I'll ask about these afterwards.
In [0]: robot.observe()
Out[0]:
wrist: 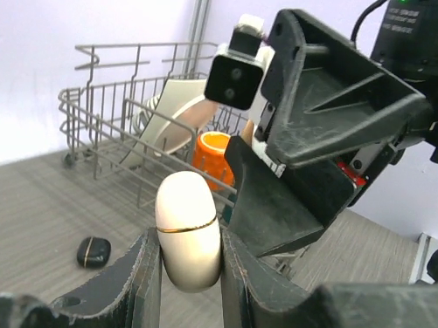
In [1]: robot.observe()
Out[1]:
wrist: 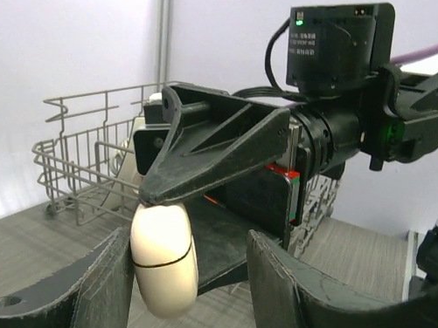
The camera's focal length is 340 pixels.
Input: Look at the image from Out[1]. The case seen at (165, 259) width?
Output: I'd estimate 2.4cm.
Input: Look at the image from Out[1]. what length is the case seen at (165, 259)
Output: My estimate is 4.3cm.
